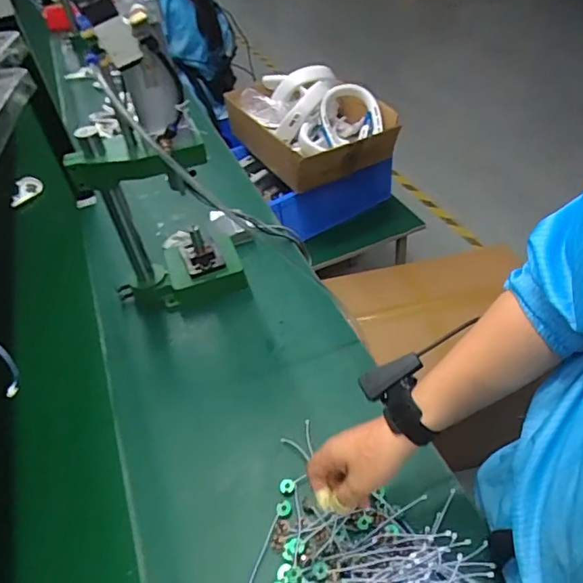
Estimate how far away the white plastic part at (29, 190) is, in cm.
120.9
